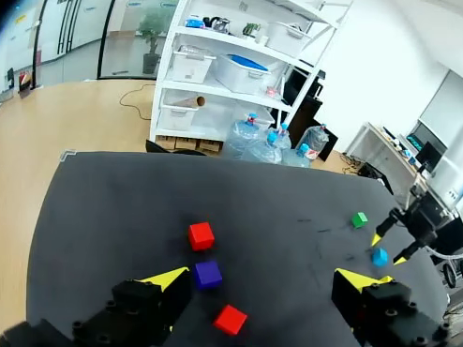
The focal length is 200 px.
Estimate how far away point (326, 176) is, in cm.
61.0
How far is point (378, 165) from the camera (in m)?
3.083
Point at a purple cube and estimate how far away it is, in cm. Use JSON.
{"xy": [206, 272], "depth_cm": 23.9}
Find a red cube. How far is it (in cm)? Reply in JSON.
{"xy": [201, 235], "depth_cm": 27.2}
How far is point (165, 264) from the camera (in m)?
0.248
